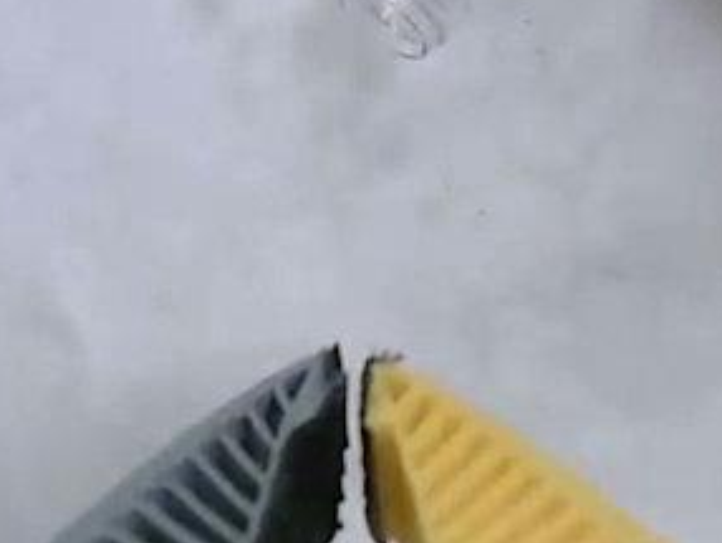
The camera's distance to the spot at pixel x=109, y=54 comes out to 0.232 metres.
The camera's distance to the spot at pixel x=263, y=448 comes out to 0.116 metres.
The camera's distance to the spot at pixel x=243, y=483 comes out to 0.111 metres.
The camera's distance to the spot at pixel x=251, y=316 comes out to 0.201 metres.
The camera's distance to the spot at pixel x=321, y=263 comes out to 0.202 metres.
